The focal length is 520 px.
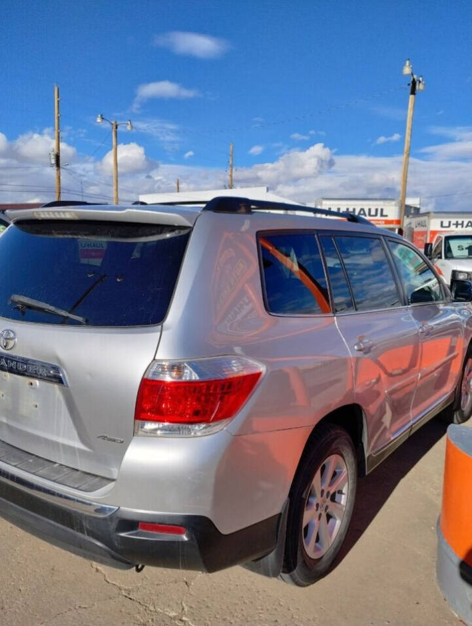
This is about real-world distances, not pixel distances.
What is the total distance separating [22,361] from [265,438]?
42.7 inches

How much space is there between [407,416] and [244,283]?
190 cm

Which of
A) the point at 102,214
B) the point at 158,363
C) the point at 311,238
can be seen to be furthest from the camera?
the point at 311,238

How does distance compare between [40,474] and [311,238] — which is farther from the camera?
[311,238]

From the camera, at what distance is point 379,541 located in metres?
3.00

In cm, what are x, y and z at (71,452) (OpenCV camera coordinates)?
(-67, 57, 212)

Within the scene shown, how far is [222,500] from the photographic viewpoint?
1.93 metres

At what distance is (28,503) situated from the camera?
2129 mm

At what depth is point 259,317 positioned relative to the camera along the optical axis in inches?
86.6

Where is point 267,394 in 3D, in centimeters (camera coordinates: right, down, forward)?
(13, 32, 206)

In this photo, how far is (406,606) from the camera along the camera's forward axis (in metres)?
2.46

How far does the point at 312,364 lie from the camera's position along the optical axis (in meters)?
2.33

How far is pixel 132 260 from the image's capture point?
2199mm

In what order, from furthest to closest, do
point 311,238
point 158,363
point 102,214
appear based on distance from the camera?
point 311,238 > point 102,214 > point 158,363

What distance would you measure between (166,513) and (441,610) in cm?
150

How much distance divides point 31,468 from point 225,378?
0.96 meters

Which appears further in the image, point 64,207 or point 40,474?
point 64,207

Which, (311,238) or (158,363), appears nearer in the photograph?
(158,363)

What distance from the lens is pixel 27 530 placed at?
2.21m

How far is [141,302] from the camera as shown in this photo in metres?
2.08

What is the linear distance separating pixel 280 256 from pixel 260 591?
5.39ft

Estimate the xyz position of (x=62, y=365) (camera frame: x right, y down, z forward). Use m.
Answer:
(-0.70, 0.21, 2.09)

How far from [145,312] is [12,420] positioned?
849 mm
